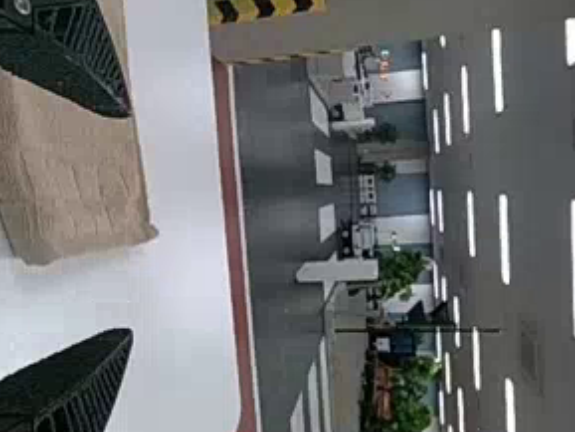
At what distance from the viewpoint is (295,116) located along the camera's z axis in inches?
215.07

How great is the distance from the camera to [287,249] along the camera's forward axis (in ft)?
14.995

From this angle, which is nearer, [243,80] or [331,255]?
[243,80]

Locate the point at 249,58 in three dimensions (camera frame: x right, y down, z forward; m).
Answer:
(-0.244, -1.021, 2.821)

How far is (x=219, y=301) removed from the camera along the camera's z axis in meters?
0.588

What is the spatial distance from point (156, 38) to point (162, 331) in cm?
31.1

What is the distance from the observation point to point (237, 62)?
2.934 metres

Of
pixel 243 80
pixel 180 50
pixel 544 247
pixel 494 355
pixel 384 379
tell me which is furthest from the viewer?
pixel 384 379

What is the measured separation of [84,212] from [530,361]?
19.436 ft

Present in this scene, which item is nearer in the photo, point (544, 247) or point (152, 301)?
point (152, 301)

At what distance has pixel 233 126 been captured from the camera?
310.8 centimetres

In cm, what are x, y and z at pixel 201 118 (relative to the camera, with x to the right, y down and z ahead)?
(-11.1, -12.7, 56.6)

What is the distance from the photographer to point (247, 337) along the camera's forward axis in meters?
3.087

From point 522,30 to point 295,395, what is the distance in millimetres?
4742

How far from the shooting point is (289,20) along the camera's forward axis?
2.273 m

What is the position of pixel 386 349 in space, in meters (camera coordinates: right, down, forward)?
(2.762, 3.700, 11.847)

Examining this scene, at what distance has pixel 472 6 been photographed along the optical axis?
2229 millimetres

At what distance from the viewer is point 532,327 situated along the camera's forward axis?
4.995 m

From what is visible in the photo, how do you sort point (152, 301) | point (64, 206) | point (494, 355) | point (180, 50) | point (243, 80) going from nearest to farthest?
point (64, 206), point (152, 301), point (180, 50), point (243, 80), point (494, 355)

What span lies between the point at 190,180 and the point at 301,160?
5.168 meters

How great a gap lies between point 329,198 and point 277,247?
381.1 cm

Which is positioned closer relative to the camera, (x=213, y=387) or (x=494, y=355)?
(x=213, y=387)

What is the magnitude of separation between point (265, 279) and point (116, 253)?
339.8 centimetres
